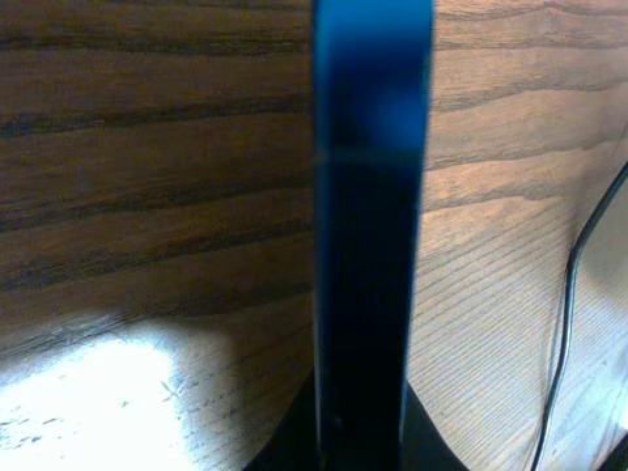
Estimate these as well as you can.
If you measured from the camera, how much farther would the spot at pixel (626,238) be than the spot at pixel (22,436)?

The spot at pixel (626,238) is 165 millimetres farther back.

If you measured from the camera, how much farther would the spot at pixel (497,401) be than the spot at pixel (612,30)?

The spot at pixel (497,401) is 52 millimetres farther back.

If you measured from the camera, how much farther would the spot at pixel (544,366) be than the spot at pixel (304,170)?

The spot at pixel (544,366) is 137 millimetres farther back.

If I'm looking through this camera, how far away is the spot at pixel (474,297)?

Approximately 169 millimetres.

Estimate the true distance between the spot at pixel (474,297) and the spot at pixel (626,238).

roughly 162 millimetres

